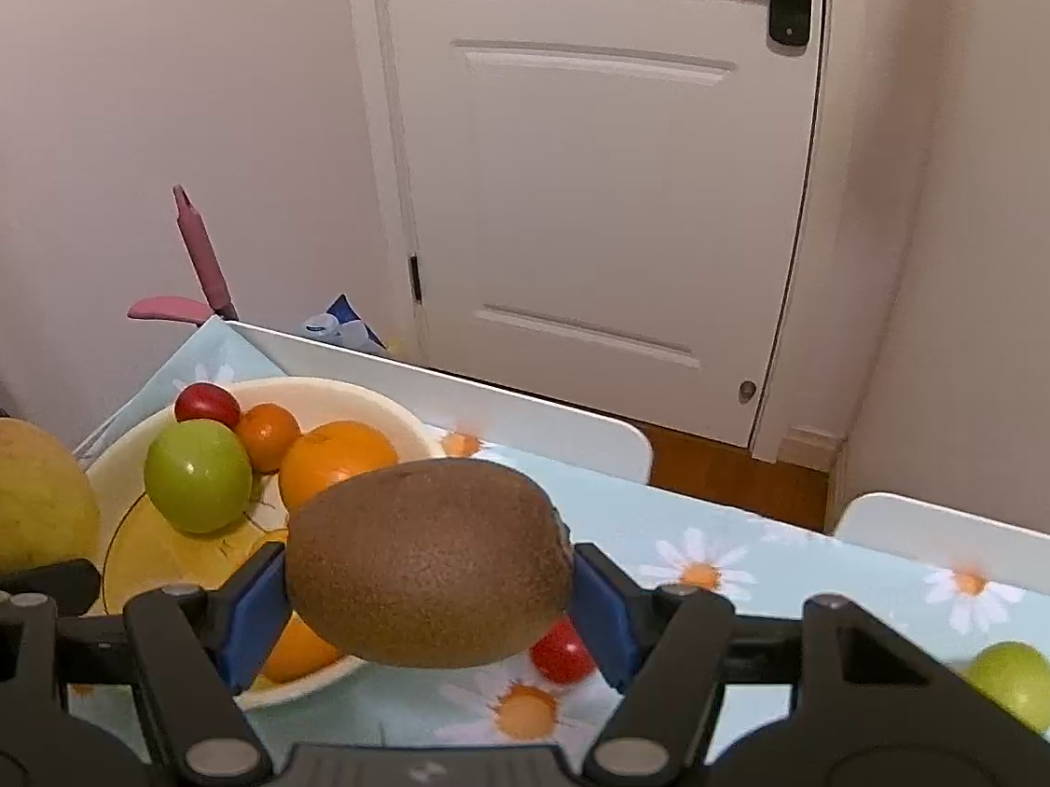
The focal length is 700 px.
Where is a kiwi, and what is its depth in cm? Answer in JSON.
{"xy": [426, 561], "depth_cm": 12.1}
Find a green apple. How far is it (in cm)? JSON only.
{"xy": [196, 477], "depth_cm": 32.4}
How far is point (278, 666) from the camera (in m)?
0.251
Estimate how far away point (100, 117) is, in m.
0.796
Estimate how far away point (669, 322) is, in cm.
128.7
